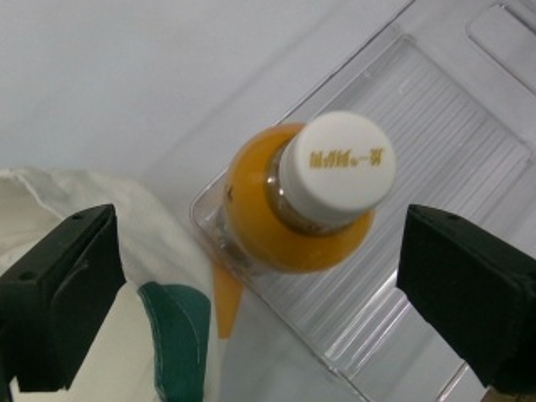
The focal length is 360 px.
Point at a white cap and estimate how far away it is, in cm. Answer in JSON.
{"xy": [337, 163], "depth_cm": 9.7}
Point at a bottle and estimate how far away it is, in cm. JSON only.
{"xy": [312, 171], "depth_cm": 9.6}
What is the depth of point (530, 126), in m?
0.302
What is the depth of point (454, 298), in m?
0.078
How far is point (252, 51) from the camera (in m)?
0.294
